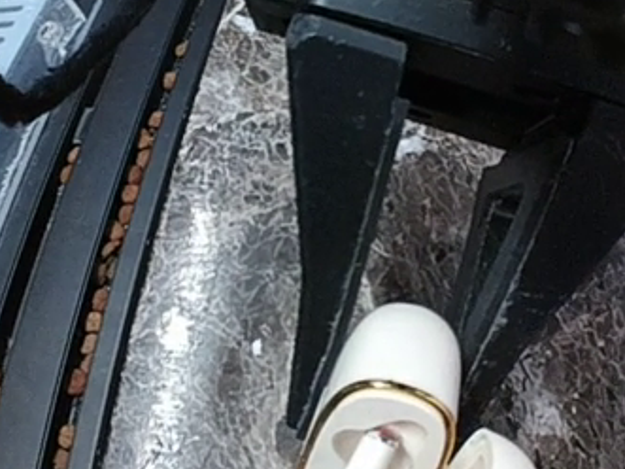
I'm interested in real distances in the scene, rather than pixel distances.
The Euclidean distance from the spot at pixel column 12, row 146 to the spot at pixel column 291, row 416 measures 173 mm.
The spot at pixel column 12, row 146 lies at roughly 235 mm from the camera.
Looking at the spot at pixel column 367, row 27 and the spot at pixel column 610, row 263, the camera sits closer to the spot at pixel column 367, row 27.
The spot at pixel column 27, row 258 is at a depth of 220 mm.
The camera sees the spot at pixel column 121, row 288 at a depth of 210 mm.
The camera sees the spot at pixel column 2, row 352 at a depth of 204 mm.
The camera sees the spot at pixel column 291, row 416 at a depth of 125 mm.
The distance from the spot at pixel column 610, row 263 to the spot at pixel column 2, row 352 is 213 mm.
